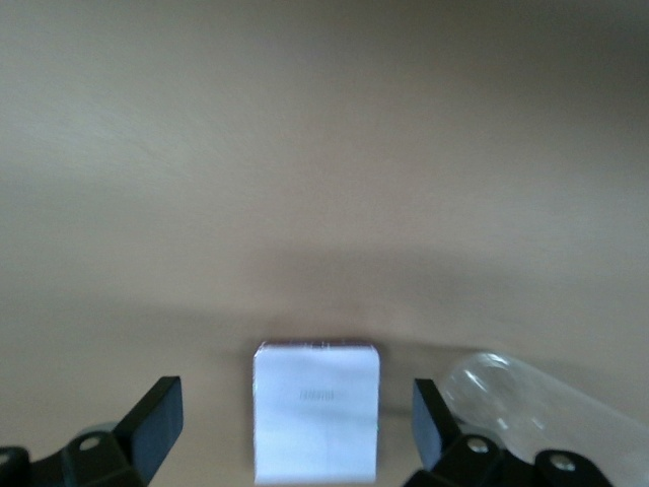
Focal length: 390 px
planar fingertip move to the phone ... Right 0.2 in, then down 2.2 in.
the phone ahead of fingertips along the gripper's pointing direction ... 2.7 in.
